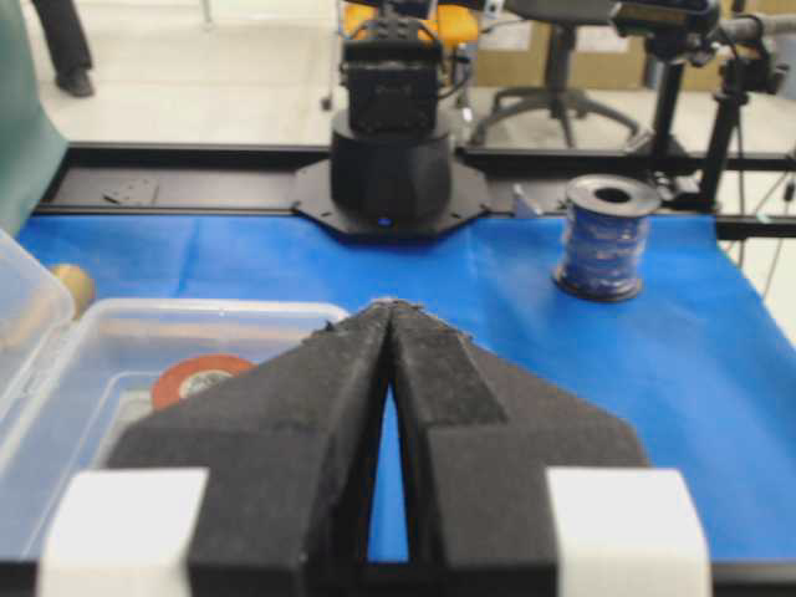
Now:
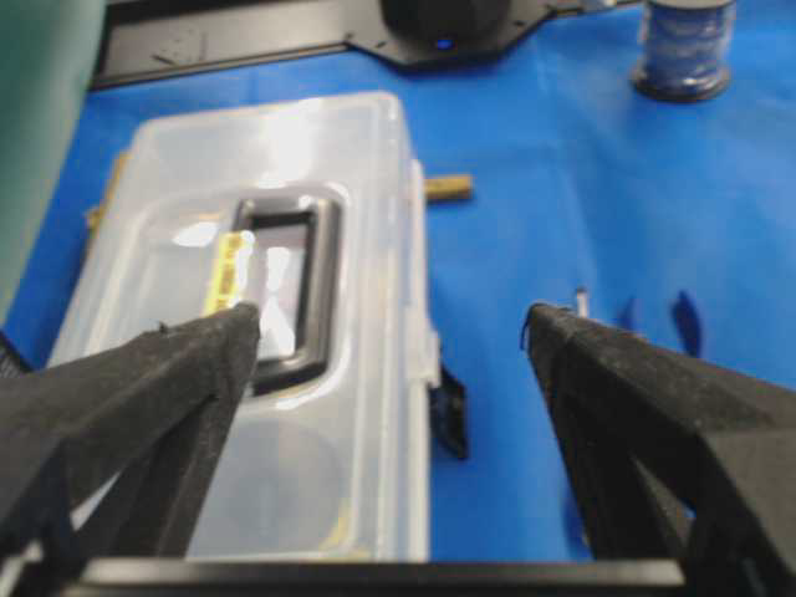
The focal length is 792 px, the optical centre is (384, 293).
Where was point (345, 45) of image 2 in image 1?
[292, 211]
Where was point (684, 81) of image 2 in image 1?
[601, 282]
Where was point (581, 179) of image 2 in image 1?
[500, 353]
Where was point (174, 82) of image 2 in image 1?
[121, 219]
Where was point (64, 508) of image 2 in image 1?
on the gripper
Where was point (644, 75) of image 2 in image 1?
[566, 274]
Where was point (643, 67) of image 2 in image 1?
[565, 267]
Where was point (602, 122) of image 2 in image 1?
[524, 308]
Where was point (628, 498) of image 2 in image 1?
on the gripper
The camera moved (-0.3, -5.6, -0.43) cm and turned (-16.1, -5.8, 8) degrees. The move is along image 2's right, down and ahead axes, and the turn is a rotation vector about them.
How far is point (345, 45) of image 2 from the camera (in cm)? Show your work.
Match in image 1: (292, 211)
Lens distortion: small
With the camera's turn undone = (292, 211) rotated by (16.1, 5.8, -8) degrees = (342, -16)
Shift in y = -16 - 45 = -61 px
Pixels from centre = -16 - 293 = -309 px
Depth = (focal length * move down - pixels from centre * move ahead) / shift = (792 * (-5.6) - (-309) * (-0.43)) / (-61) = (-4435.2 - 132.87) / (-61) = -4568.07 / (-61) = 74.9 cm
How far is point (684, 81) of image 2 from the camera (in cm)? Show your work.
Match in image 1: (601, 282)
Lens distortion: small
With the camera's turn undone = (601, 282) rotated by (16.1, 5.8, -8) degrees = (684, 9)
Shift in y = 9 - 81 = -72 px
Pixels from centre = 9 - 293 = -284 px
Depth = (focal length * move down - pixels from centre * move ahead) / shift = (792 * (-5.6) - (-284) * (-0.43)) / (-72) = (-4435.2 - 122.12) / (-72) = -4557.32 / (-72) = 63.3 cm
